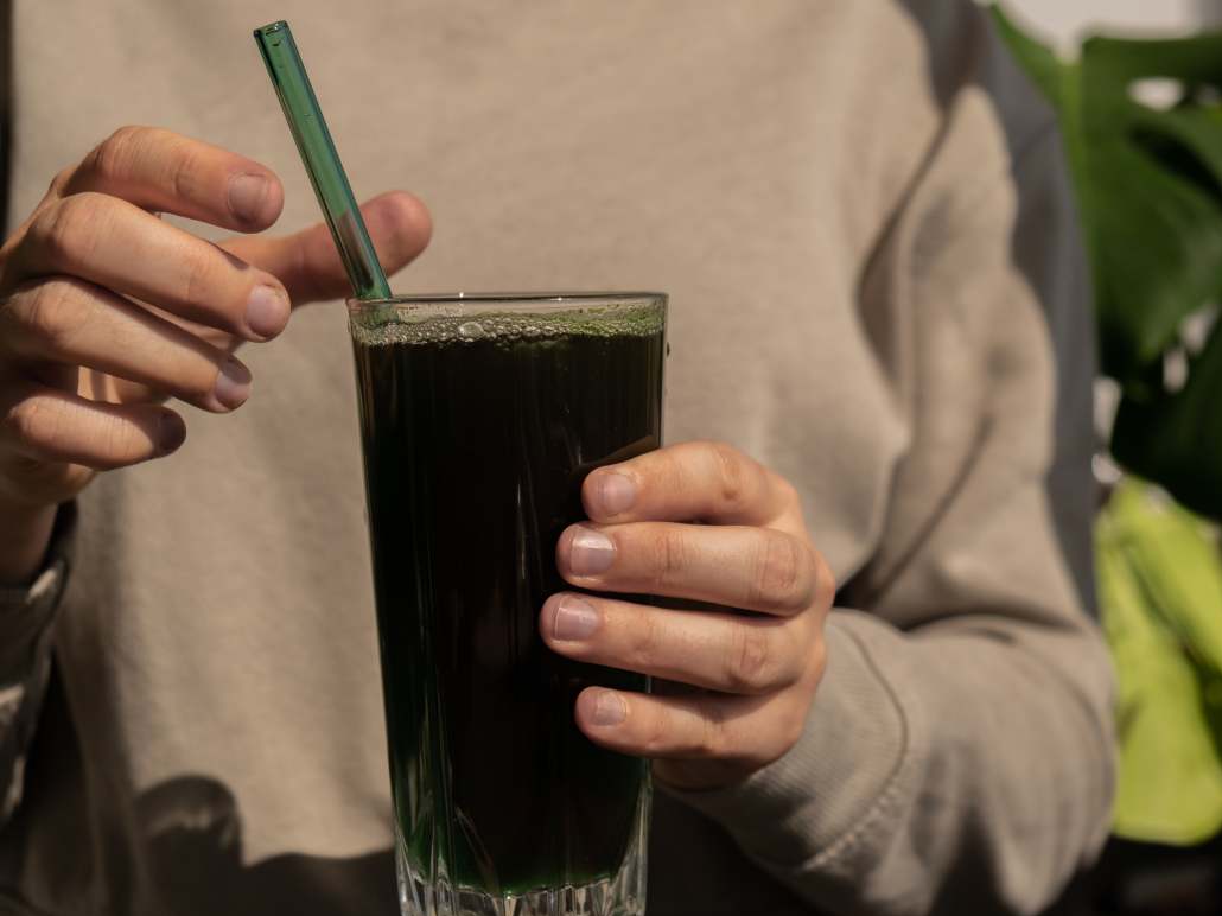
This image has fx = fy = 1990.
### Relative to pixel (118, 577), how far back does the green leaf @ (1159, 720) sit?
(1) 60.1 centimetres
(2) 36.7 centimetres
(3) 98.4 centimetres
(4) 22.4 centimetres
(4) 22.4 centimetres

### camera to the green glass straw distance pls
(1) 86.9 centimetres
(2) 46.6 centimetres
(2) 46.6 centimetres

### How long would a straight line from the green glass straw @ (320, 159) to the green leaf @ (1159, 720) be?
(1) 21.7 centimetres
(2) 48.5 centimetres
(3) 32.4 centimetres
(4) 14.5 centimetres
(2) 48.5 centimetres

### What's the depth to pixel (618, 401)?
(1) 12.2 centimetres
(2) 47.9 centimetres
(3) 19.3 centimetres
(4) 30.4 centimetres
(2) 47.9 centimetres

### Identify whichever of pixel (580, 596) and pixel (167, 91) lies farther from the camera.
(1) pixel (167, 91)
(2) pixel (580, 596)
(1) pixel (167, 91)

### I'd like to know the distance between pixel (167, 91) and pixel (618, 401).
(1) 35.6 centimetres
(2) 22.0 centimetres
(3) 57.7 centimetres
(2) 22.0 centimetres

